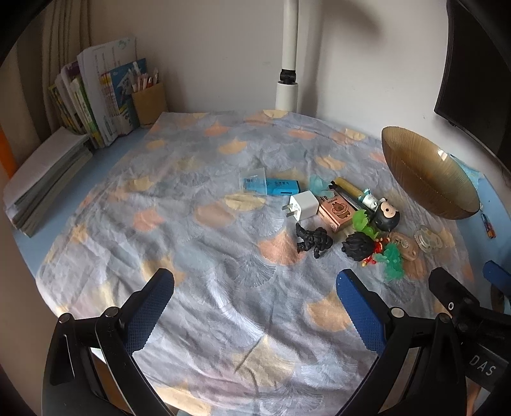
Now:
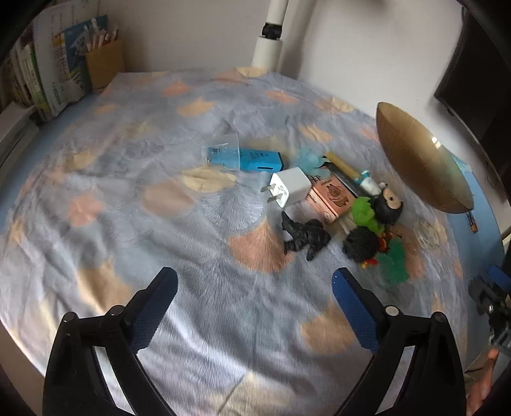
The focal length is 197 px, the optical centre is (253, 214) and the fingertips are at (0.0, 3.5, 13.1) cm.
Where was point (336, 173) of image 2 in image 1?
[342, 193]
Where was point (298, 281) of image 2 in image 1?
[307, 272]
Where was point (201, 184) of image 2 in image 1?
[239, 205]
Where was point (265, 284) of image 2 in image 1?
[282, 273]
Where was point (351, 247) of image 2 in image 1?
[349, 247]
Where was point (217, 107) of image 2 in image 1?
[249, 146]
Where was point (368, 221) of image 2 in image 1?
[363, 227]
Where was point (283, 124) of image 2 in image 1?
[302, 158]
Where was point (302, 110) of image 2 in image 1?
[318, 144]
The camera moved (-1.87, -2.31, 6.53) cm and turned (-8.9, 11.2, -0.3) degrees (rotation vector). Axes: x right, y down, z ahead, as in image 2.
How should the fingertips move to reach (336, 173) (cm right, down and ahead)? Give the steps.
Match in image 1: (342, 193)
Lens distortion: small
Without the rotation = (342, 193) rotated by (8.9, -11.2, 0.3) degrees = (301, 164)
Shift in x = 301 - 336 = -35 px
Pixels from centre = 301 - 253 = 48 px
Depth = (focal length * move right - pixels from centre * move ahead) / shift = (197 * (-1.87) - 48 * 6.53) / (-35) = (-368.39 - 313.44) / (-35) = -681.83 / (-35) = 19.5 cm
Right of the camera: about 9.0 cm
Down from the camera: about -4.3 cm
Offset = (right, down, depth) - fingertips = (9.0, -4.3, 19.5) - (0.0, 3.5, 13.1) = (9.0, -7.8, 6.4) cm
Would closing now pinch that exact spot? no
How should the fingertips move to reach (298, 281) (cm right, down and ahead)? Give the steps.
Match in image 1: (307, 272)
Lens distortion: small
Without the rotation = (307, 272) rotated by (8.9, -11.2, 0.3) degrees = (266, 239)
Shift in y = 239 - 281 = -42 px
Pixels from centre = 239 - 214 = 25 px
Depth = (focal length * move down - pixels from centre * move ahead) / shift = (197 * (-2.31) - 25 * 6.53) / (-42) = (-455.07 - 163.25) / (-42) = -618.32 / (-42) = 14.7 cm
Right of the camera: about 3.6 cm
Down from the camera: about 5.3 cm
Offset = (right, down, depth) - fingertips = (3.6, 5.3, 14.7) - (0.0, 3.5, 13.1) = (3.6, 1.8, 1.6) cm
Would closing now pinch that exact spot? no
